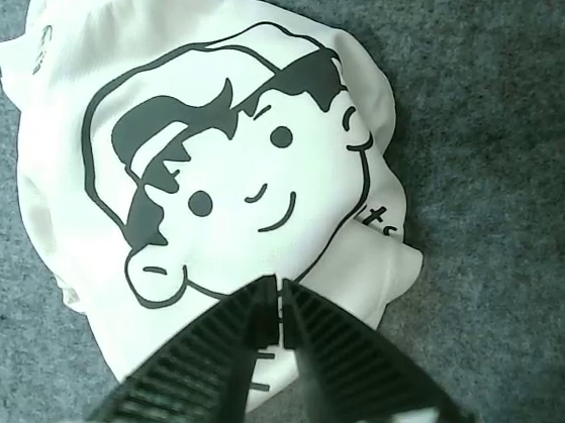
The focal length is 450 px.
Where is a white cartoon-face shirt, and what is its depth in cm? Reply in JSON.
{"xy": [206, 131], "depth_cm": 19.7}
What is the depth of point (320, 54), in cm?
19.1
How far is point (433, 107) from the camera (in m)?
0.229
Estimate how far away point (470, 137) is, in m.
0.227
